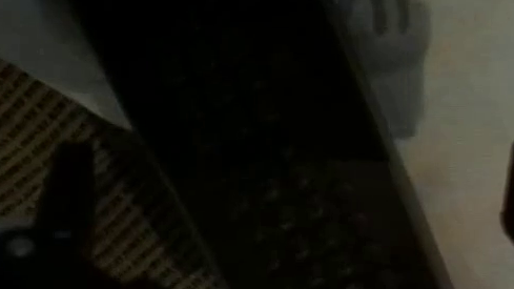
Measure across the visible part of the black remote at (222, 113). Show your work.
Real size ≈ 4.9 cm
Edge pixels: (149, 148), (351, 53)
Apparent size = √((351 - 149)² + (148 - 53)²) = 223 px
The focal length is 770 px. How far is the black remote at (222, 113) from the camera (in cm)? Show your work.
Distance from the camera = focal length · real size / apparent size = 770 · 4.9 / 223 = 16.9 cm
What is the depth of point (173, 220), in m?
0.258
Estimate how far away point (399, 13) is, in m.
0.183
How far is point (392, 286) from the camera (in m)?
0.185
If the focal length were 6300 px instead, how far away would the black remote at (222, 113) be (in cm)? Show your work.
Distance from the camera = focal length · real size / apparent size = 6300 · 4.9 / 223 = 138.4 cm
